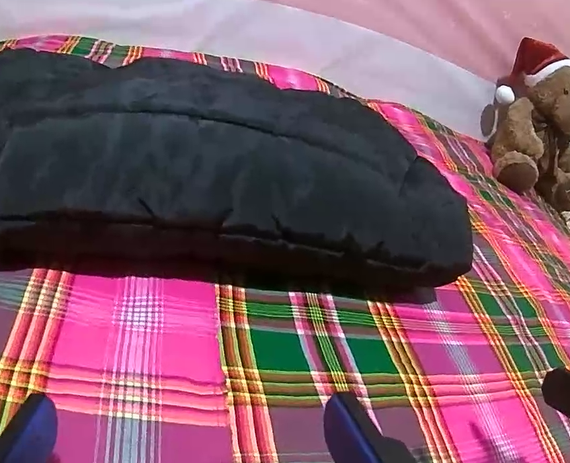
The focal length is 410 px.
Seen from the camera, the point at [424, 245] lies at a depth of 32.7 centimeters.
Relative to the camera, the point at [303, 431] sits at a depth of 21.5 centimeters.
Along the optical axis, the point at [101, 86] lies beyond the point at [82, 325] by 4.4 centimeters.
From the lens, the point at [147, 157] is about 24.5 centimeters away.
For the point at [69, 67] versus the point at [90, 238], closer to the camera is the point at [90, 238].
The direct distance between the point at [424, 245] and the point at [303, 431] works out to 18.4 centimeters.
